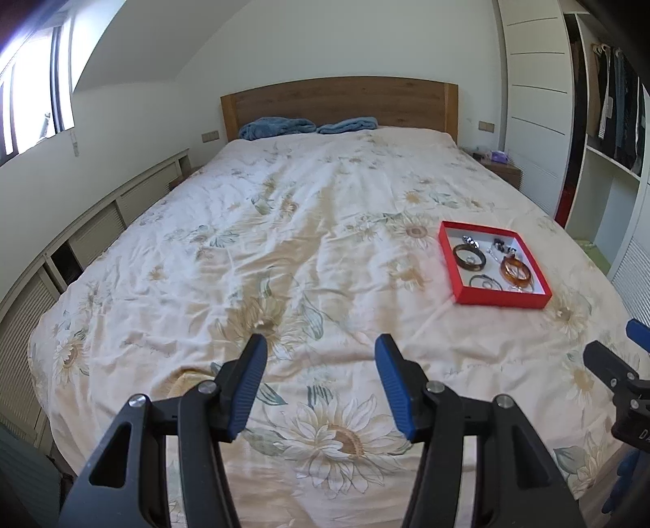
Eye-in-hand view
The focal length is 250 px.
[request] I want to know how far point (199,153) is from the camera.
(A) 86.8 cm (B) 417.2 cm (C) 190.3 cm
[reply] C
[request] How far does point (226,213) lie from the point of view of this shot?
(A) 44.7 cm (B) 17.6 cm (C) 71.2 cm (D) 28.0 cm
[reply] C
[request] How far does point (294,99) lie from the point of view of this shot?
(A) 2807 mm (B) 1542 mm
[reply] B
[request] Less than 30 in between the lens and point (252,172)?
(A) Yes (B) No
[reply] B
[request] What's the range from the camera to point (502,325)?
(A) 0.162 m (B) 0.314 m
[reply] B
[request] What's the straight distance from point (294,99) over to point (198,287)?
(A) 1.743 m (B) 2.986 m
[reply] A
